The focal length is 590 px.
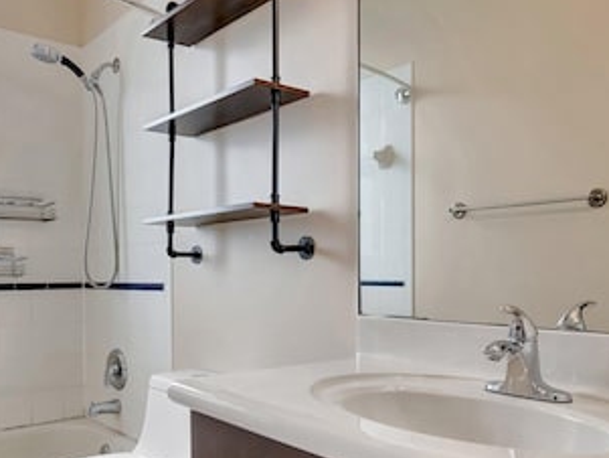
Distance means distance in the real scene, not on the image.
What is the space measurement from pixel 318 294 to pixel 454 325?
0.41m

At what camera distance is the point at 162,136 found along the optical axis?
84.8 inches

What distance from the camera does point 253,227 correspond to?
1.78 meters

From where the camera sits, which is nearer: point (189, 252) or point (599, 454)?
point (599, 454)

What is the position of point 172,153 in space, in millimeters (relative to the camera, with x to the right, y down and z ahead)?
(-448, -251, 1956)

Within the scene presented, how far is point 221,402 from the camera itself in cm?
91

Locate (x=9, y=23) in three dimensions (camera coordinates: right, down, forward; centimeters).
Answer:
(-127, -88, 245)

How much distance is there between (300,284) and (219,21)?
0.87 m

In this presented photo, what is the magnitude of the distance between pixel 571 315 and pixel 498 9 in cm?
64

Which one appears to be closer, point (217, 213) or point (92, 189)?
point (217, 213)

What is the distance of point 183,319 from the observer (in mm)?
1989

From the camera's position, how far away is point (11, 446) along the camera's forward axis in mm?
2227

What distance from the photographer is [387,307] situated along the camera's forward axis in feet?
4.66

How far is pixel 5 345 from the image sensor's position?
2.31 m

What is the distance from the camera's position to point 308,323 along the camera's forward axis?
62.8 inches

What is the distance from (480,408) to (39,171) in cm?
212

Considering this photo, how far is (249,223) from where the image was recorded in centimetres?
179

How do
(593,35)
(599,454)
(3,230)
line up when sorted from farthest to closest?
(3,230), (593,35), (599,454)

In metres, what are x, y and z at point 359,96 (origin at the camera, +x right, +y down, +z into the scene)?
(0.12, -0.32, 1.52)

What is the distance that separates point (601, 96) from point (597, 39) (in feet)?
0.34

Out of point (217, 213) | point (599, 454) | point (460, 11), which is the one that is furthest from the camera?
point (217, 213)

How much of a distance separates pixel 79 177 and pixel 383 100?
65.1 inches

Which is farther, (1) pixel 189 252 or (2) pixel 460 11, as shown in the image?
(1) pixel 189 252
